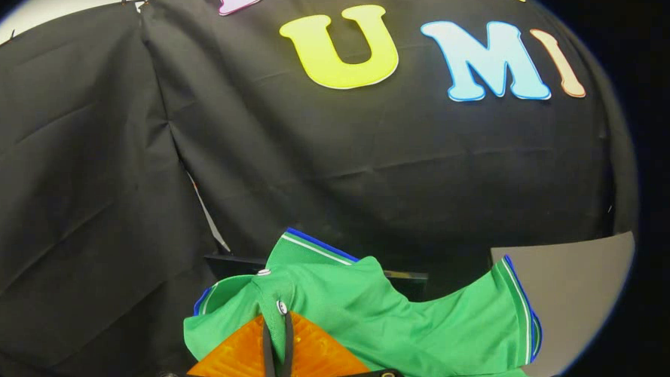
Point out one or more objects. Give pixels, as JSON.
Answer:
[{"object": "thin dark ledge", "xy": [405, 276]}, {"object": "green polo shirt", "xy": [397, 338]}]

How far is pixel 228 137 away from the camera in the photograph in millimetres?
715

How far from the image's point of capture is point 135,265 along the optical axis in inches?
21.33

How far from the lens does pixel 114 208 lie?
0.51 metres

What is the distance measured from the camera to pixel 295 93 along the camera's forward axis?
2.233 feet

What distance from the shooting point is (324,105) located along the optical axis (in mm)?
692

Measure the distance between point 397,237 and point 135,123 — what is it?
0.99 m

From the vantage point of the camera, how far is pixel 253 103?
2.256 ft

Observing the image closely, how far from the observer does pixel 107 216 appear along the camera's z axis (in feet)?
1.59

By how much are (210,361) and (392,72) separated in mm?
768

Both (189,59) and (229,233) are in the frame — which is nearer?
(189,59)

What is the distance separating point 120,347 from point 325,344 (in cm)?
90.9

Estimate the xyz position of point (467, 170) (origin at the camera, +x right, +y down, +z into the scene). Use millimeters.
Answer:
(424, -73, 702)

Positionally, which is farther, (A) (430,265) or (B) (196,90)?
(A) (430,265)

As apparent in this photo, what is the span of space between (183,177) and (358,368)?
0.81 metres

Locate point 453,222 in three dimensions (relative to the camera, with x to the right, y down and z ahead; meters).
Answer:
(0.416, 0.119, 0.783)

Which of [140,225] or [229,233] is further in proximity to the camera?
[229,233]

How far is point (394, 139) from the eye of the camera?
712mm
